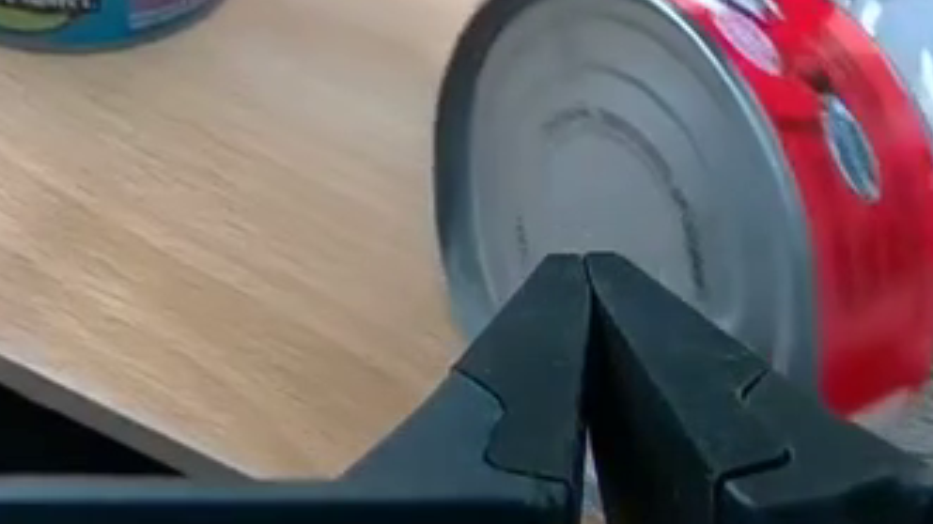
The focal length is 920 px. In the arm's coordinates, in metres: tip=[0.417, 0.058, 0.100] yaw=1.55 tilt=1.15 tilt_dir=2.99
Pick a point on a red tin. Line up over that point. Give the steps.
Red tin: at (813, 161)
Going straight down, the gripper lands at: (468, 504)
Error right in the picture ≈ 0.020 m
Error up in the picture ≈ 0.007 m
Picture right, in the arm's axes = (cos(yaw), sin(yaw)) = (cos(1.55), sin(1.55)) = (0.021, 1.000)
Picture up, in the arm's axes = (-sin(yaw), cos(yaw)) = (-1.000, 0.021)
Move = error right × picture right + error up × picture up = 0.020 × (0.021, 1.000) + 0.007 × (-1.000, 0.021) = (-0.007, 0.020) m
Goal = tip + move = (0.417, 0.058) + (-0.007, 0.020) = (0.410, 0.078) m
Length of the move = √((-0.007)² + 0.020²) = 0.021 m
Already lined up (within 0.02 m)? 0.021 ≥ 0.02, so no
